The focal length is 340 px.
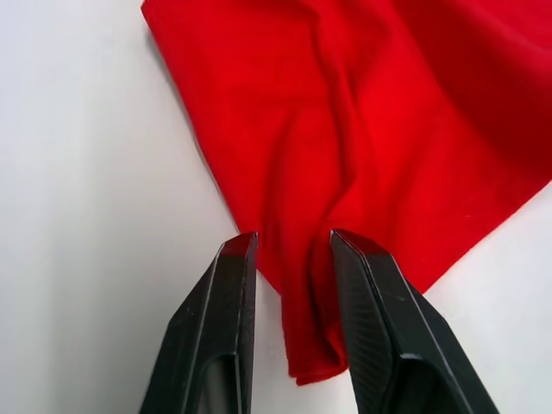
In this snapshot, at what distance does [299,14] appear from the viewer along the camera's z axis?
6.02 inches

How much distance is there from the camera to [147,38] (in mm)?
167

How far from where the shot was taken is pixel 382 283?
66 millimetres

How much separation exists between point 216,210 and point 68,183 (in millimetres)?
66

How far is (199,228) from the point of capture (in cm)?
12.8

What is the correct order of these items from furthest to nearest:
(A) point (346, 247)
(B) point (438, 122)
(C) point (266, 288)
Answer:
(B) point (438, 122)
(C) point (266, 288)
(A) point (346, 247)

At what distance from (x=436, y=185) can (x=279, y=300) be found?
0.069 meters

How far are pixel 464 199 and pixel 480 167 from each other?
0.017 meters

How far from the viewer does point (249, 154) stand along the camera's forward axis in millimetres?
127

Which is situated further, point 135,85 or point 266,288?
point 135,85

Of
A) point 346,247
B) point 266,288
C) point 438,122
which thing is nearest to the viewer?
point 346,247

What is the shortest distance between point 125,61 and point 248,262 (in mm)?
136

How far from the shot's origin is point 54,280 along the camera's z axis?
12.4 centimetres

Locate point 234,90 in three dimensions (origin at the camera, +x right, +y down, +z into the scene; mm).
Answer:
(-17, -47, 140)

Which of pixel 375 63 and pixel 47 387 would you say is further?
pixel 375 63

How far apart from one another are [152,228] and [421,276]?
0.098 metres

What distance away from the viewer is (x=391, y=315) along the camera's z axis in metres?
0.060

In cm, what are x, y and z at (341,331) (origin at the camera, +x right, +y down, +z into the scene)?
(1.8, 3.4, 9.1)

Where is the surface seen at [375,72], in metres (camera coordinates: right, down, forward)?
(0.042, -0.056, 0.142)

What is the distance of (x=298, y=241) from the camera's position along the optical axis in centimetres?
10.6

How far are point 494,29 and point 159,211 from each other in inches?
5.86

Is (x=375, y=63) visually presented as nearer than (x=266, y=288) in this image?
No

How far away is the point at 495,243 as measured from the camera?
11.6cm
